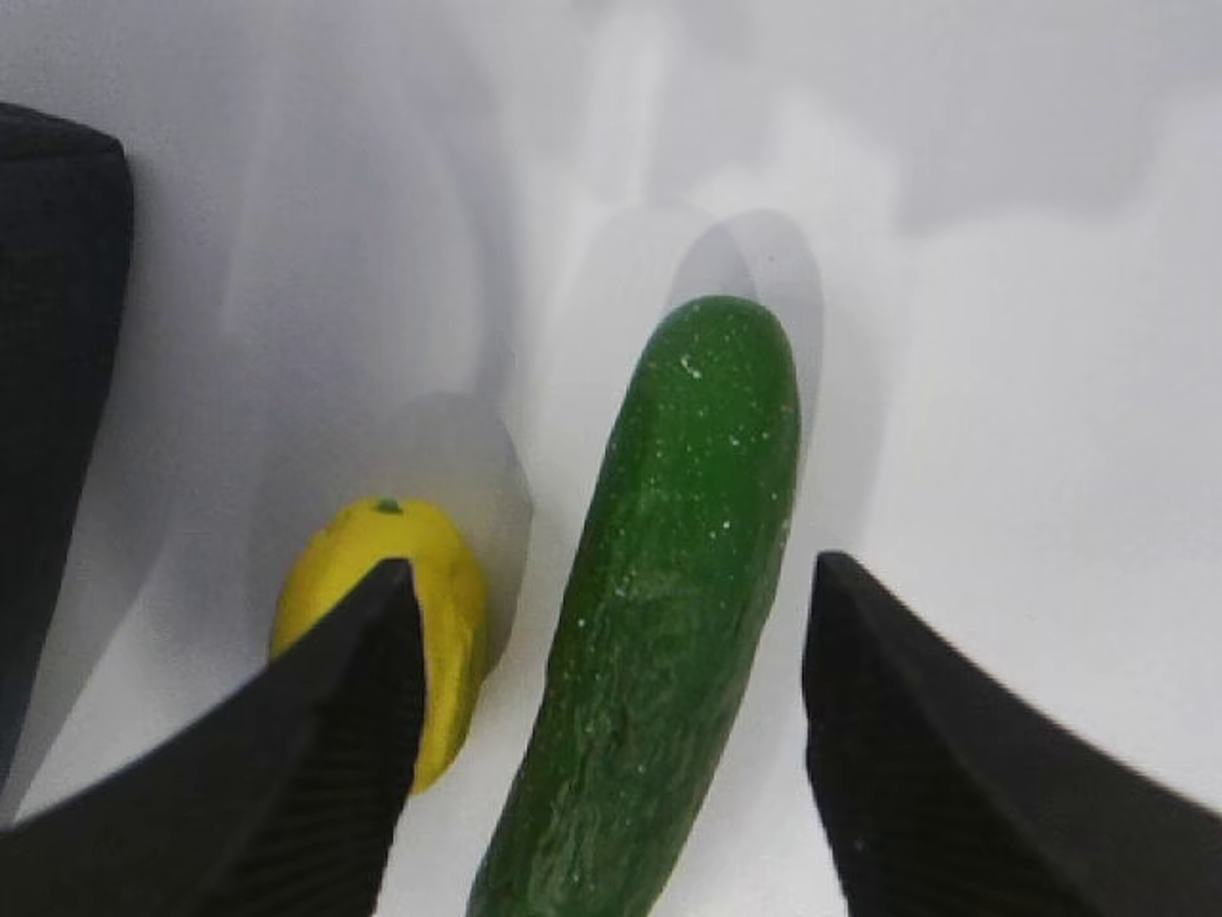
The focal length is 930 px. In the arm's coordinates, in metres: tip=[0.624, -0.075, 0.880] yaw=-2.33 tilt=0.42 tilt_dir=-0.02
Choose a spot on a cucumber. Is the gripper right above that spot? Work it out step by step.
Cucumber: pixel (673, 581)
Where the gripper would land: (692, 518)
Gap right in the image ≈ -0.003 m
Gap up in the image ≈ -0.013 m
Image right, in the arm's axes = (cos(yaw), sin(yaw)) = (cos(-2.33), sin(-2.33)) = (-0.688, -0.725)
Image up, in the arm's axes = (-sin(yaw), cos(yaw)) = (0.725, -0.688)
Move = gap right × image right + gap up × image up = -0.003 × (-0.688, -0.725) + (-0.013) × (0.725, -0.688) = (-0.007, 0.011) m
Goal = tip + move = (0.624, -0.075) + (-0.007, 0.011) = (0.617, -0.064) m
Distance to move = √((-0.007)² + 0.011²) = 0.013 m
Lined up (within 0.02 m)? 0.013 < 0.02, so yes
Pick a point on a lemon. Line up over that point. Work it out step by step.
Lemon: pixel (375, 530)
Where the gripper would land: (692, 518)
Gap right in the image ≈ -0.074 m
Gap up in the image ≈ -0.009 m
Image right, in the arm's axes = (cos(yaw), sin(yaw)) = (cos(-2.33), sin(-2.33)) = (-0.688, -0.725)
Image up, in the arm's axes = (-sin(yaw), cos(yaw)) = (0.725, -0.688)
Move = gap right × image right + gap up × image up = -0.074 × (-0.688, -0.725) + (-0.009) × (0.725, -0.688) = (0.044, 0.060) m
Goal = tip + move = (0.624, -0.075) + (0.044, 0.060) = (0.668, -0.015) m
Distance to move = √(0.044² + 0.060²) = 0.074 m
Already lined up (within 0.02 m)? 0.074 ≥ 0.02, so no
